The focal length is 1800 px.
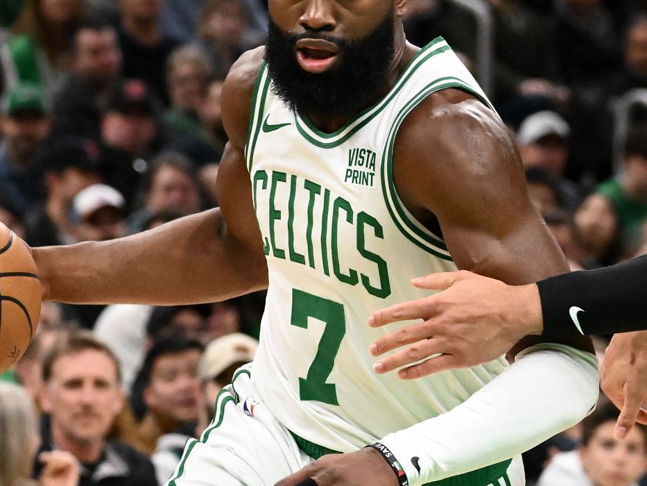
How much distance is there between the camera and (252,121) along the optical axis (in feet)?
14.2

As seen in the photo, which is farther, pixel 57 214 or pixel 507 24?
pixel 507 24

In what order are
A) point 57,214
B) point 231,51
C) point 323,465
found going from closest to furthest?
point 323,465 → point 57,214 → point 231,51

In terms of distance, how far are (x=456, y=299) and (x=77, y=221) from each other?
568 centimetres

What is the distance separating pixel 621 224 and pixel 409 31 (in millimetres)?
2057

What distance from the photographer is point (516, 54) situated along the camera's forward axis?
38.8ft

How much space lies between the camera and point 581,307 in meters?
3.31

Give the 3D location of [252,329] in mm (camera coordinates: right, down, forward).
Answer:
(-333, 408, 8585)

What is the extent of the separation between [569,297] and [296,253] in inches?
38.1

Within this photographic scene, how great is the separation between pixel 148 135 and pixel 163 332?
6.61 feet

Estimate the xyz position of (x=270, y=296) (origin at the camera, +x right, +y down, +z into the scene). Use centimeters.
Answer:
(-13, 13, 433)

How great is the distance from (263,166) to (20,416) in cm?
245

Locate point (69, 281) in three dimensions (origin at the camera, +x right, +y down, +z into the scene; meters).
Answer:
(-0.62, 0.09, 4.51)

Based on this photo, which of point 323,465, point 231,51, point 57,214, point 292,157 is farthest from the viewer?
point 231,51

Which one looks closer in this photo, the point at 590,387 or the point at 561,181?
the point at 590,387

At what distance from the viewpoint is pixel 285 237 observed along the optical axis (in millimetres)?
4152

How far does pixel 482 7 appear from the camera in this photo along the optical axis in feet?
37.4

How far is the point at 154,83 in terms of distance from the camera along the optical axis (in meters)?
10.7

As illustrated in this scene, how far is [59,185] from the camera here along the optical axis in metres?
9.06

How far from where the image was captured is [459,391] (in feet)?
13.5

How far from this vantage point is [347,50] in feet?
13.2

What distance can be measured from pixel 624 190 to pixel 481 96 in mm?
6552

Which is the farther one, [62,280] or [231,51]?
[231,51]
